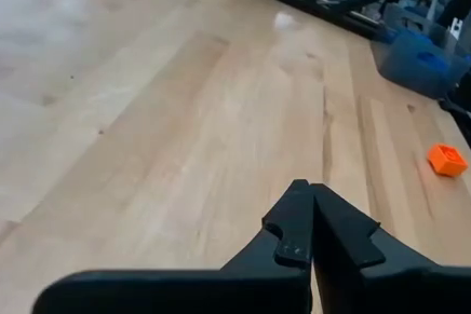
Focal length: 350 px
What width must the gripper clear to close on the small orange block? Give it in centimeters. 4.5 centimetres
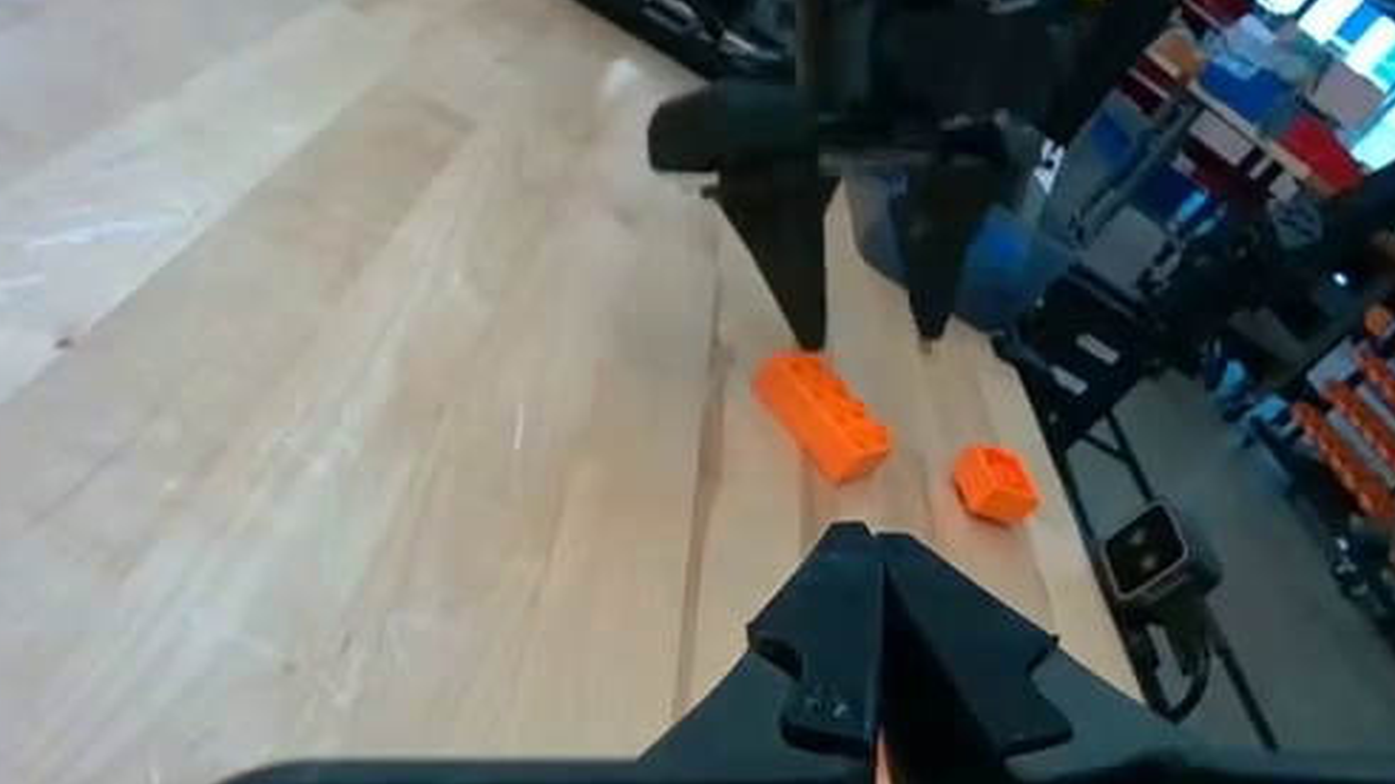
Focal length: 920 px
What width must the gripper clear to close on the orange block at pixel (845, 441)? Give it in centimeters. 3.5 centimetres
